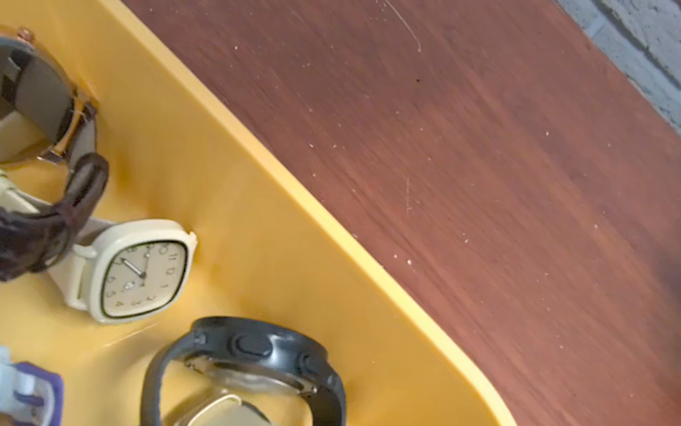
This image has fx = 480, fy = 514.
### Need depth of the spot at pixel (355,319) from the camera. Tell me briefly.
Close to 0.145 m.

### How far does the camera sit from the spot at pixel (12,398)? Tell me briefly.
Looks like 0.124 m.

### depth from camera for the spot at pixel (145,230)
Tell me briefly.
Roughly 0.146 m.

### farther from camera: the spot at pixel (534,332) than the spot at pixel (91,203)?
Yes.

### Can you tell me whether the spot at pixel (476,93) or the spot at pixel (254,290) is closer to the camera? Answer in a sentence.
The spot at pixel (254,290) is in front.

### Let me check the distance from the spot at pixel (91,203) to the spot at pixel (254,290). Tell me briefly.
About 0.055 m.

